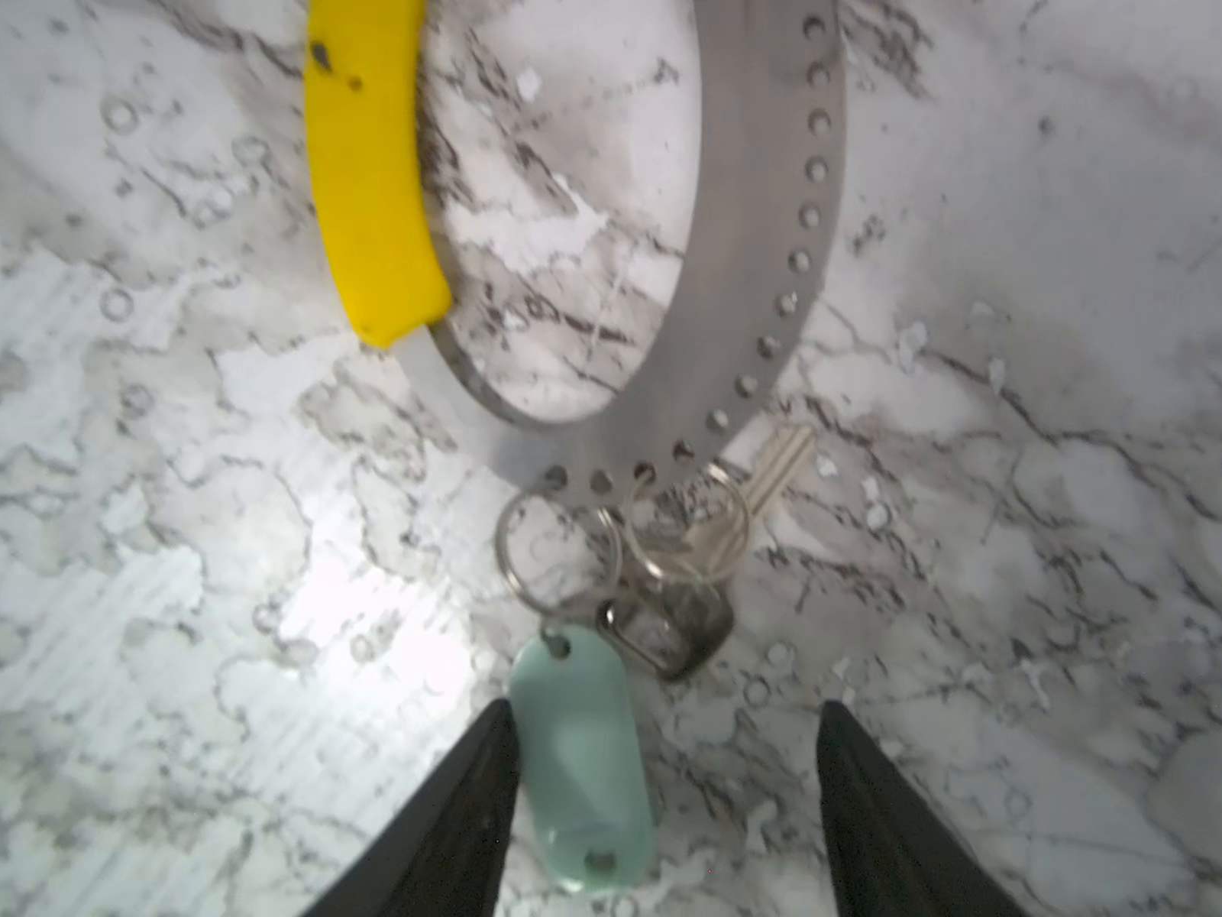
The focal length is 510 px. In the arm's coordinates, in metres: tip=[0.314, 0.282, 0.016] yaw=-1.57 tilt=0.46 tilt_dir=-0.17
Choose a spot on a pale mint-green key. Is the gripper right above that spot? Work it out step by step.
Pale mint-green key: at (585, 788)
Going straight down, the gripper lands at: (664, 715)
Gap right in the picture ≈ -0.015 m
Gap up in the picture ≈ -0.008 m
Picture right, in the arm's axes = (cos(yaw), sin(yaw)) = (cos(-1.57), sin(-1.57)) = (0.001, -1.000)
Picture up, in the arm's axes = (-sin(yaw), cos(yaw)) = (1.000, 0.001)
Move = gap right × picture right + gap up × picture up = -0.015 × (0.001, -1.000) + (-0.008) × (1.000, 0.001) = (-0.008, 0.015) m
New position = tip + move = (0.314, 0.282) + (-0.008, 0.015) = (0.306, 0.297) m
Distance to move = √((-0.008)² + 0.015²) = 0.017 m
Lined up (within 0.02 m)? 0.017 < 0.02, so yes
